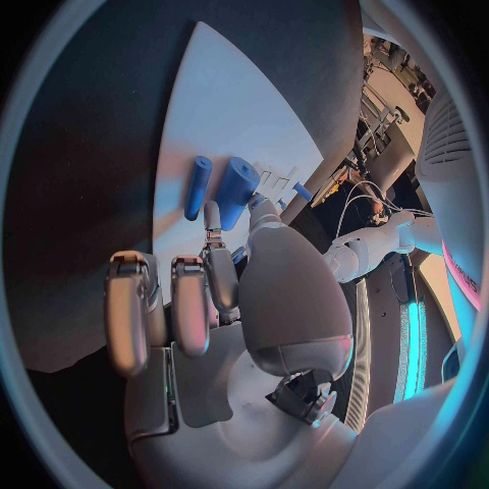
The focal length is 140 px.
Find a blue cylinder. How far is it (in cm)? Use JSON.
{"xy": [203, 167], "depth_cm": 8.9}
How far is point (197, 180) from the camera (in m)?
0.10
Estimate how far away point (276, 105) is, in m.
0.10
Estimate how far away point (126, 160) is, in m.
0.06
